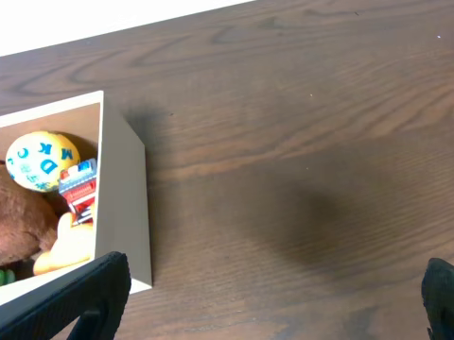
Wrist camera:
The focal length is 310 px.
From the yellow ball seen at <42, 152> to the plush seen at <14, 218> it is 0.066 m.
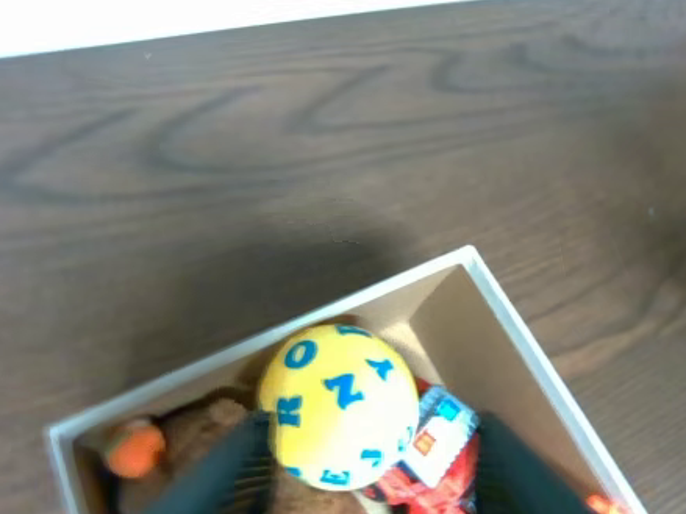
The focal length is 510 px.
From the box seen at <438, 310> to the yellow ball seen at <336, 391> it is 0.096 m.
